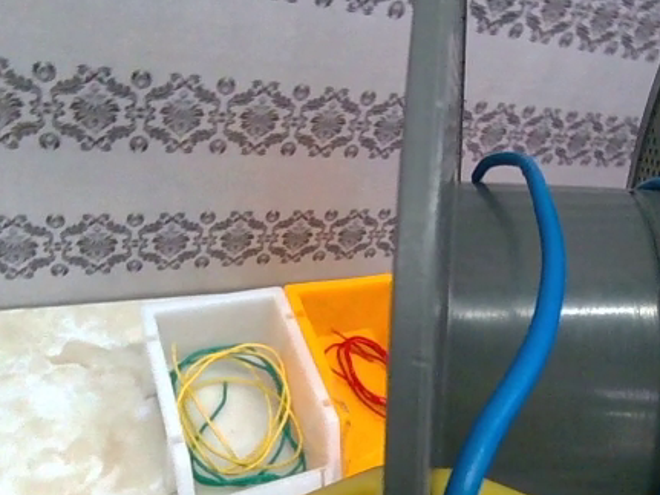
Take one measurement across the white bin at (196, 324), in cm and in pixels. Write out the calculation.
True size ≈ 12.0 cm
Edge pixels: (164, 422), (325, 389)
Size in the image = √((325 - 164)² + (422 - 389)²) = 164 px
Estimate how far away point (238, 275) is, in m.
0.611
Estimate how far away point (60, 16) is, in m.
0.375
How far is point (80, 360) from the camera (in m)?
0.512
